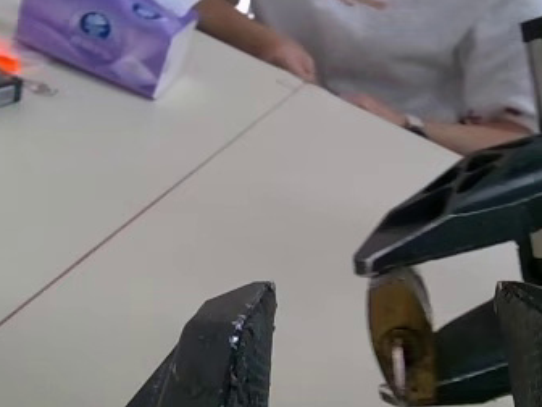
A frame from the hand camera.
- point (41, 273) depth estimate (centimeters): 30.7
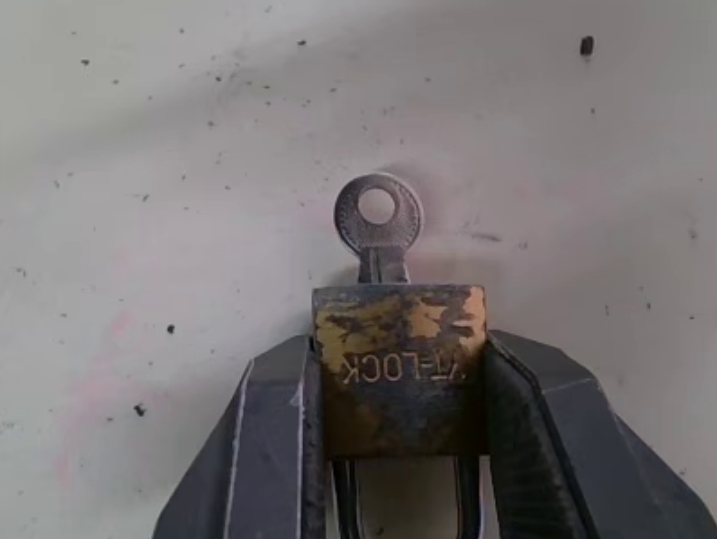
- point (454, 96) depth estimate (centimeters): 12.0
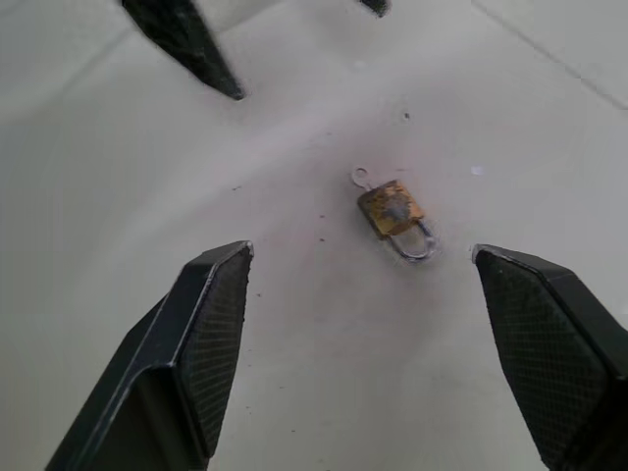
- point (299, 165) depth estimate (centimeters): 20.3
